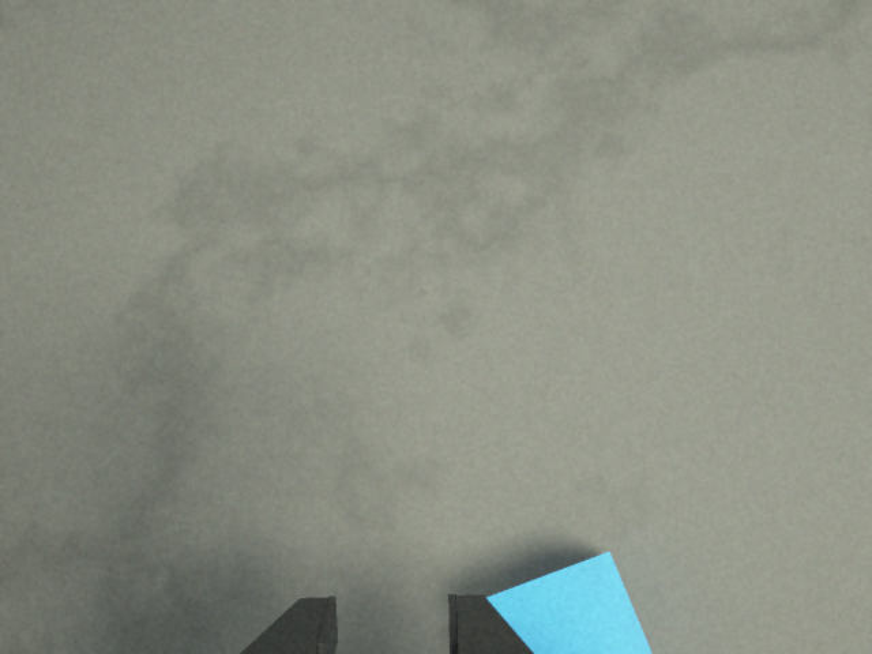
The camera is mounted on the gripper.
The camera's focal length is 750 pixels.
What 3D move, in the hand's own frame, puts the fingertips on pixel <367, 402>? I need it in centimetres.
left: 1.2 centimetres, up: 1.4 centimetres, forward: 7.8 centimetres
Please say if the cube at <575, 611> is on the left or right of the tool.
right
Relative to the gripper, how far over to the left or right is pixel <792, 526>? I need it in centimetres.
right: 9.2 centimetres
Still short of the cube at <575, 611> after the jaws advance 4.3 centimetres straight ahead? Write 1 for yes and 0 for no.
0
